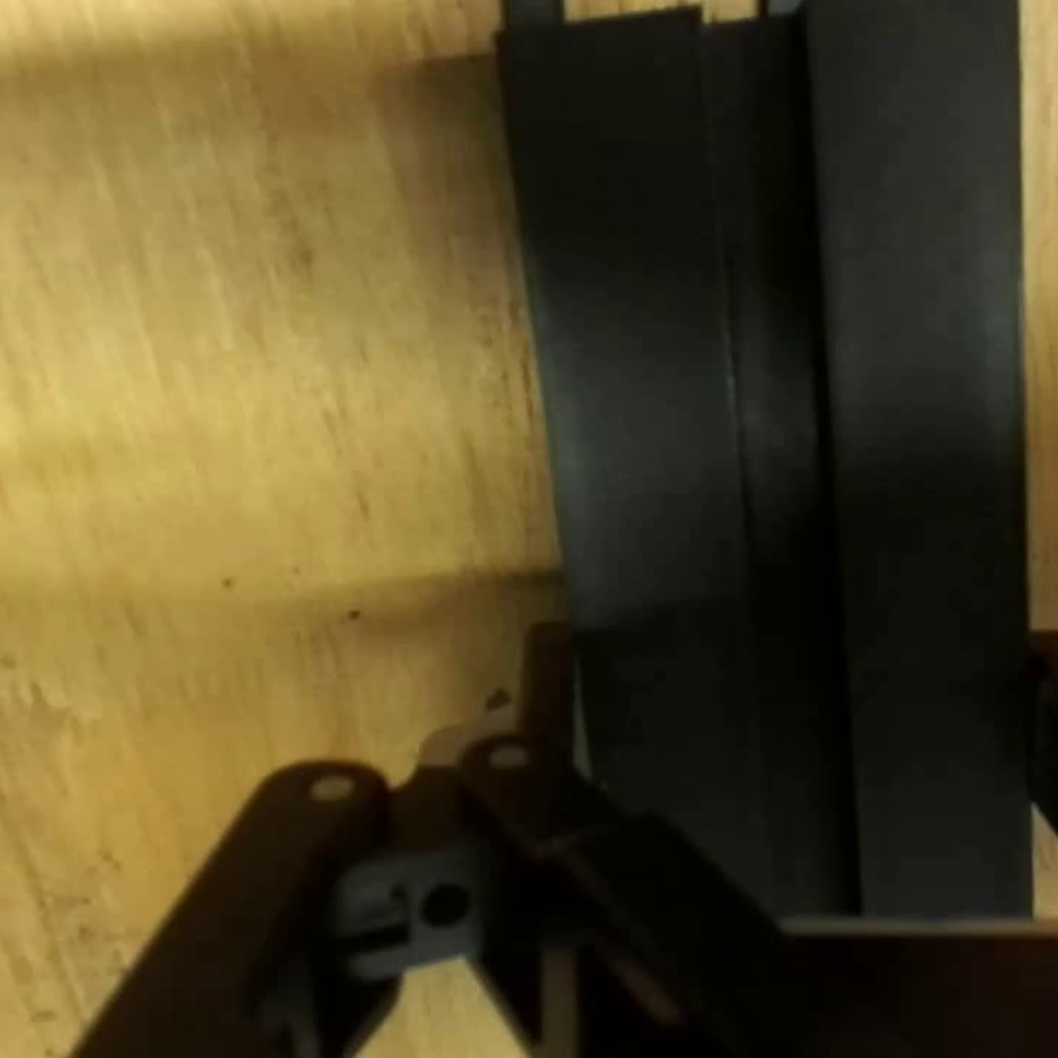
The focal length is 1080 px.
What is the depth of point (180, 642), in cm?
17.5
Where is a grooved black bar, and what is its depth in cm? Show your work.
Pixel: (911, 60)
Opposite edges: (832, 459), (1023, 454)
Span in the image = sqrt((1023 - 832)**2 + (459 - 454)**2) = 191 px
Physical span ~ 2.5 cm
Distance = focal length * physical span / span in the image = 1080 * 2.5 / 191 = 14.1 cm
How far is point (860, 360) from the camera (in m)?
0.140
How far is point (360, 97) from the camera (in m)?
0.151
